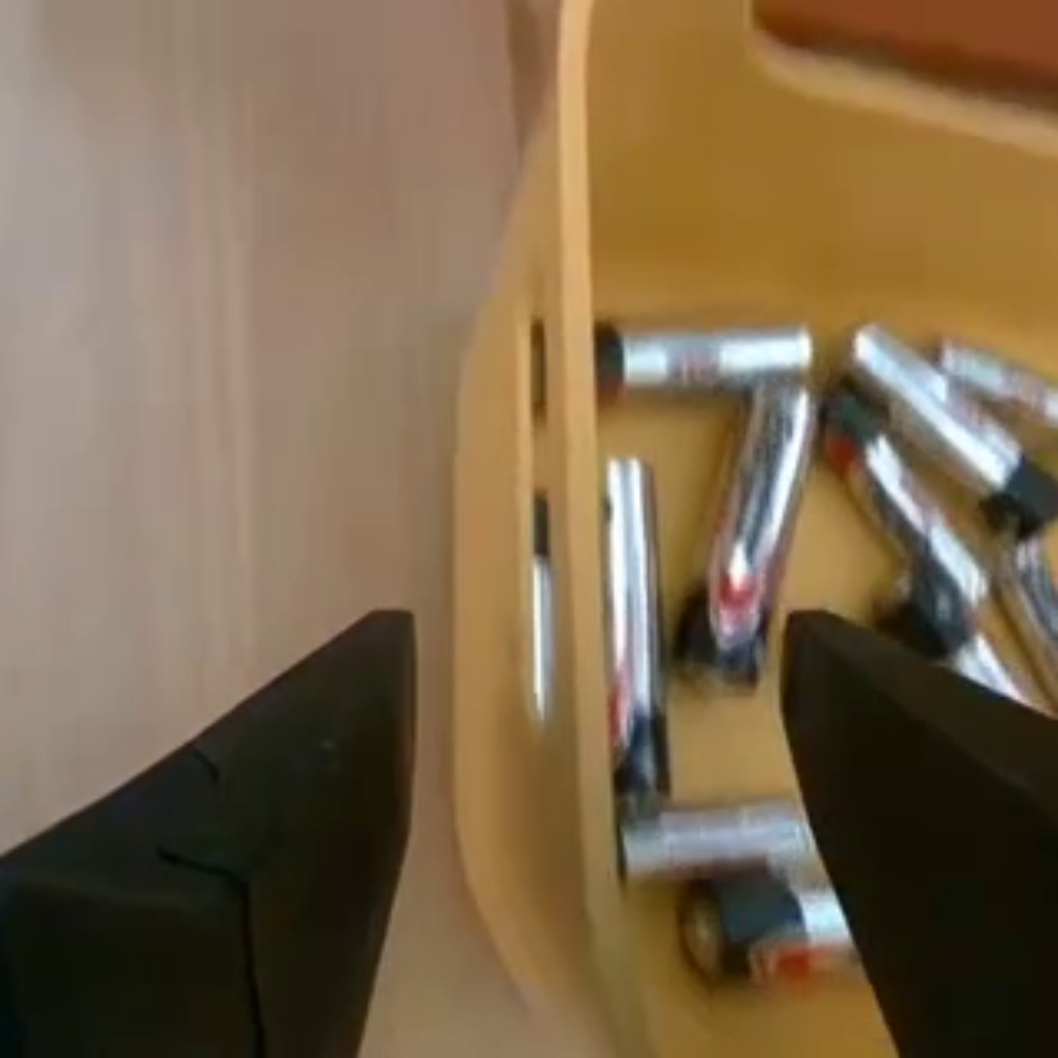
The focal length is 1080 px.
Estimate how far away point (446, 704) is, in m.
0.163
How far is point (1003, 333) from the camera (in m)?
0.214
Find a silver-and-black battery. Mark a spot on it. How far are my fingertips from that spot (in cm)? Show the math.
Where the fingertips would meet: pixel (608, 666), depth ≈ 11.0 cm
Silver-and-black battery: pixel (628, 489), depth ≈ 17.2 cm
Forward = object depth - fingertip depth = 17.2 - 11.0 = 6.2 cm
Right of the fingertips ≈ 0.9 cm
Down from the fingertips ≈ -1.7 cm
Straight-line distance = √(forward² + right² + down²) = √(6.2² + 0.9² + (-1.7)²) = 6.5 cm
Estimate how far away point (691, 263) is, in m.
0.192
